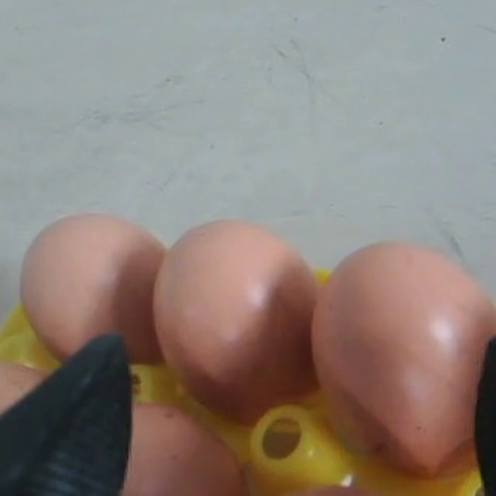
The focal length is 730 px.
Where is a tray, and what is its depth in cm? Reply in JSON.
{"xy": [284, 436], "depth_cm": 16.4}
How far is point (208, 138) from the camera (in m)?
0.329
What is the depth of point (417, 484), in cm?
14.9
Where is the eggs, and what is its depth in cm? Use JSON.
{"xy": [402, 356], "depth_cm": 14.4}
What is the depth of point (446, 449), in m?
0.145
